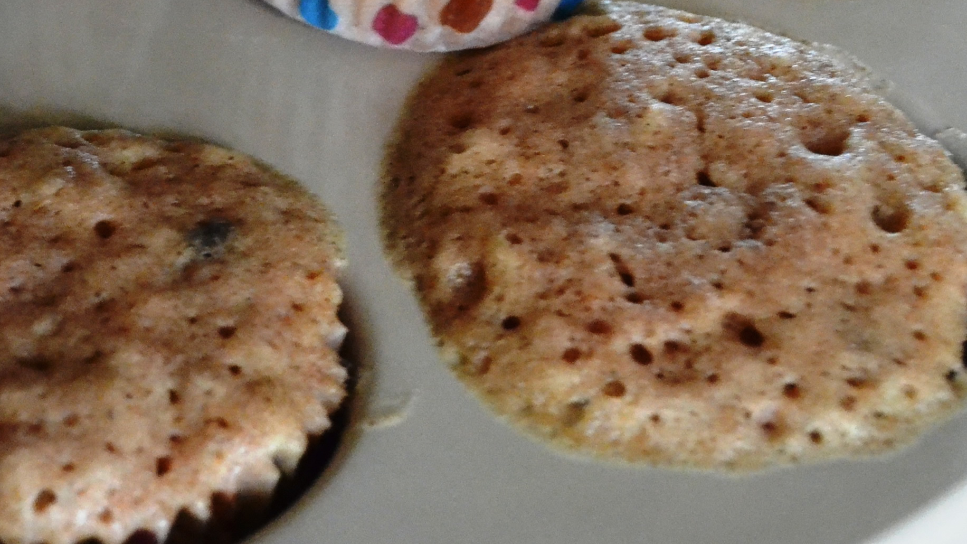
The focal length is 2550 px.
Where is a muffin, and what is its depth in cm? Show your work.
Location: (682, 242)
Endpoints: (388, 159), (965, 326)
Size in pixels = √((965 - 388)² + (326 - 159)²) = 601 px
Actual size ≈ 7.5 cm
Distance = focal length · actual size / size in pixels = 2550 · 7.5 / 601 = 31.8 cm
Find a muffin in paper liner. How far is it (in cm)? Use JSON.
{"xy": [57, 352], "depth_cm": 30.2}
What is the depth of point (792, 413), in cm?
30.2
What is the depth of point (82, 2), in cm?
36.1
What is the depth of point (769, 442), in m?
0.300
